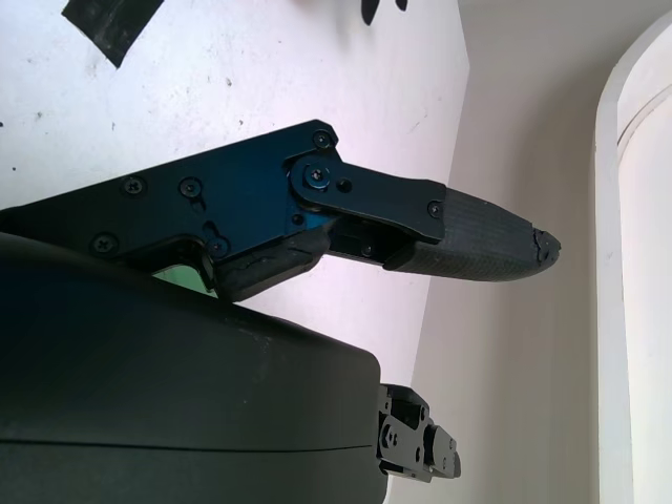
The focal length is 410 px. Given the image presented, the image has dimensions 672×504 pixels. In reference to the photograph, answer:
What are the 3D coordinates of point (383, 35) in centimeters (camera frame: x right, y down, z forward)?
(4.7, -26.7, 50.3)

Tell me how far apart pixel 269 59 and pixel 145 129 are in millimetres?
129

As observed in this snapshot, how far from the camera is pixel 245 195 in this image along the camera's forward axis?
0.08m

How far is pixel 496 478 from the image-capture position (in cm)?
59.6

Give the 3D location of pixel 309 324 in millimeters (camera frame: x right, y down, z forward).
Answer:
(-32, 65, 375)

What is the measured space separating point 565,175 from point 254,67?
0.71 meters

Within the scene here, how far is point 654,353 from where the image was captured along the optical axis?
68.9 centimetres

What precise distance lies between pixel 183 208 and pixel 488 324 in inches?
26.17

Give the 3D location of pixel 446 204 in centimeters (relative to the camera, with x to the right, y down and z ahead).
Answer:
(2.4, -1.1, 9.6)

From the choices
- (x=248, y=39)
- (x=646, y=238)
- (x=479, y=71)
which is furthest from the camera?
(x=479, y=71)

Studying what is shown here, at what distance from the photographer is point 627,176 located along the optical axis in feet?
2.73

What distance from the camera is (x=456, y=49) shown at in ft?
2.77

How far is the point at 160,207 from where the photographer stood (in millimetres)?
78

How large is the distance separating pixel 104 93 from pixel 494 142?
0.81m

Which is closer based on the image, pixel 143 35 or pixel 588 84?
pixel 143 35

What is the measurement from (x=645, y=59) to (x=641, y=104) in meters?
0.10

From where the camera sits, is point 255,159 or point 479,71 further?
point 479,71

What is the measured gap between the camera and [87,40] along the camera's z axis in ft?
0.62

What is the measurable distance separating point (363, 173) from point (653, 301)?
841 mm

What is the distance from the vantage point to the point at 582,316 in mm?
663

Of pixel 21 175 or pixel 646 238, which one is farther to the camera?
pixel 646 238

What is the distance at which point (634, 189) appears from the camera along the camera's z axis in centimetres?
81.9

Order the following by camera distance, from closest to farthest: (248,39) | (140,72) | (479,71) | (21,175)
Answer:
(21,175), (140,72), (248,39), (479,71)
